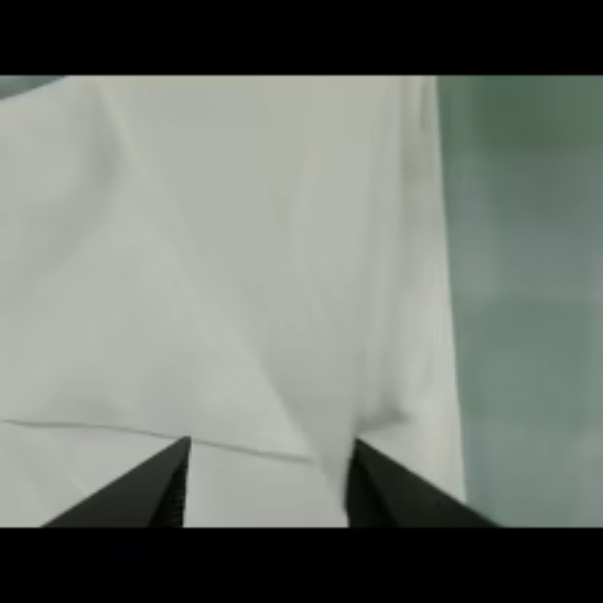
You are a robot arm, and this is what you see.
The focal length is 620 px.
Which lies at the greater depth: pixel [485, 356] or pixel [98, 173]? pixel [98, 173]
Relative to the camera, is pixel [310, 386] nearer than pixel [20, 407]? Write 1 for yes and 0 for no. 1
Distance, pixel [485, 356] to pixel [310, 386]? (in mm) Just the number. 66
How far from the camera would you say pixel [302, 329] is? (in mm) Just the number. 224
